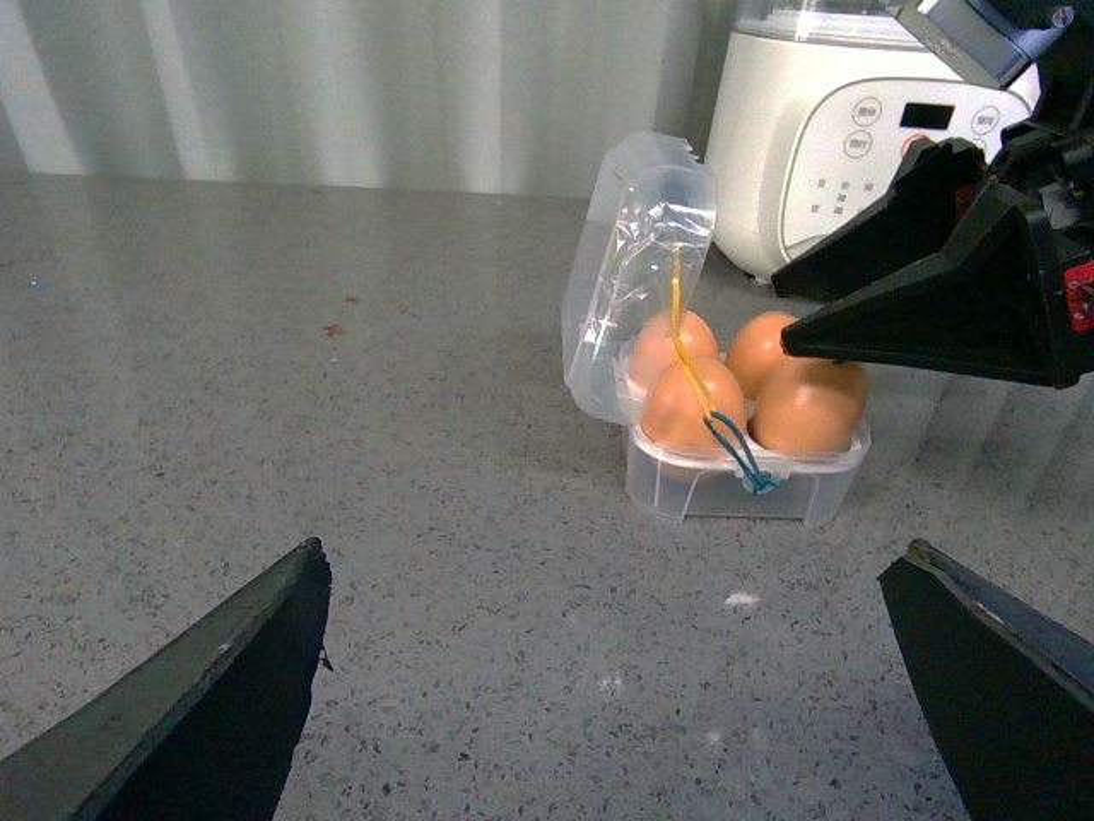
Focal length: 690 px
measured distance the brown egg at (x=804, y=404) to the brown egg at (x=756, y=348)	51 millimetres.
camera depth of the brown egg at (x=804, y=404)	264 millimetres.
